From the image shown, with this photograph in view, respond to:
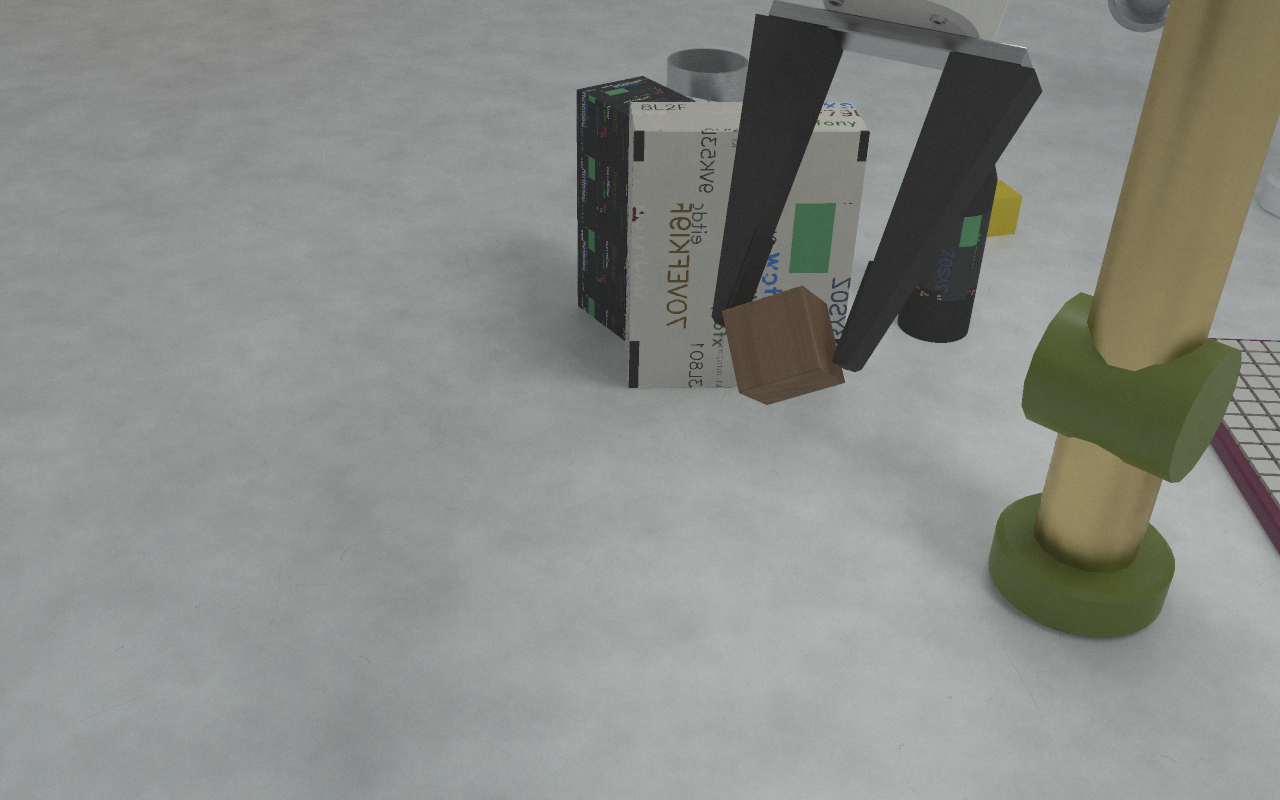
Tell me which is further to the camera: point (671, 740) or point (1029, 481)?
point (1029, 481)

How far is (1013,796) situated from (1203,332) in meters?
0.263

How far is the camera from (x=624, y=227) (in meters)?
0.957

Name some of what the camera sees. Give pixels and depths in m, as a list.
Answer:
- box [691, 231]: 0.880 m

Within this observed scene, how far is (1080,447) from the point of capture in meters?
0.695

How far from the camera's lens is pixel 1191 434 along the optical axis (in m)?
0.658

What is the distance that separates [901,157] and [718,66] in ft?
0.761

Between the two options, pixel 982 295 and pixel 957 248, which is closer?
pixel 957 248

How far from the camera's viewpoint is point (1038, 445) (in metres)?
0.898

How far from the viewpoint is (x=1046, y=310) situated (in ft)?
3.522

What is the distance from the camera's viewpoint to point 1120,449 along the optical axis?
0.669 meters

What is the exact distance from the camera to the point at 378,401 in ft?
3.045

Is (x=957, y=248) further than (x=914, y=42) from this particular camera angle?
Yes

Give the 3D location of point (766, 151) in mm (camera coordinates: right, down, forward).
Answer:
(41, -81, 396)

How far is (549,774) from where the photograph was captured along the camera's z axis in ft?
2.087

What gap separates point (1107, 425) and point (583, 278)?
494mm

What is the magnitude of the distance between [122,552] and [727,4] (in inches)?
54.78

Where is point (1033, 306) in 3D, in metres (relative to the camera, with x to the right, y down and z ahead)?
(0.349, -0.083, 1.079)
